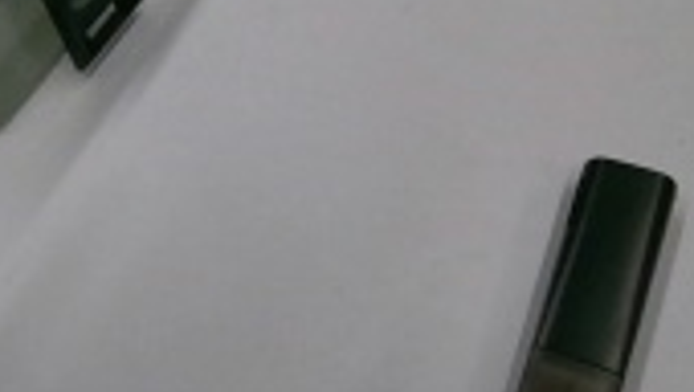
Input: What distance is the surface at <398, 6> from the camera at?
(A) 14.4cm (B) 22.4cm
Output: B
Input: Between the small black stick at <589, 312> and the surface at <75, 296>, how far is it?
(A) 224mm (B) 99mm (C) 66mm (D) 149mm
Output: B
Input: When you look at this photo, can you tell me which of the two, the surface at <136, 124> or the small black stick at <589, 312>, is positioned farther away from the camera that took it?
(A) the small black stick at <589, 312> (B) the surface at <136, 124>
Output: B
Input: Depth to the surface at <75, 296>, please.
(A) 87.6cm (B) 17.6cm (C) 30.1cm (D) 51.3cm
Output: B
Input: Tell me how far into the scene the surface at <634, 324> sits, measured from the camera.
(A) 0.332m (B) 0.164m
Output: B
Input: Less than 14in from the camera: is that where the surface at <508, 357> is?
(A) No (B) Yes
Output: B
